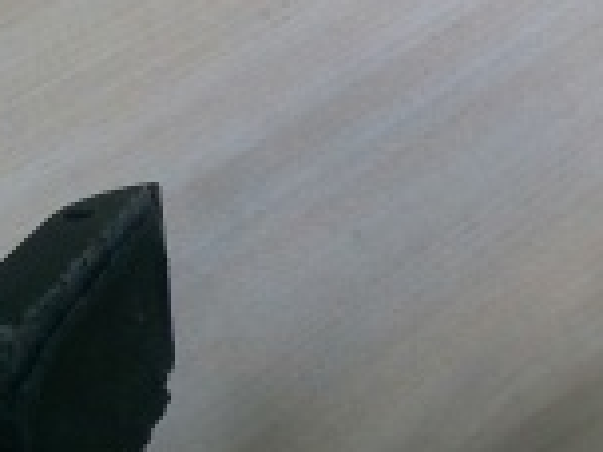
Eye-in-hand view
In camera coordinates, the spot at (236, 291) has a depth of 5.3 inches.
In camera coordinates, the spot at (509, 271) has a depth of 5.2 inches.
In camera coordinates, the spot at (410, 25) has a depth of 5.8 inches.
In camera coordinates, the spot at (585, 402) has a depth of 4.9 inches.
In camera coordinates, the spot at (493, 247) has a depth of 5.3 inches.
In camera coordinates, the spot at (351, 303) has a depth of 5.2 inches.
The range from the camera to the spot at (529, 33) is 5.7 inches.
A string stretched from the spot at (529, 33) to the spot at (410, 25) would measure 0.8 inches.
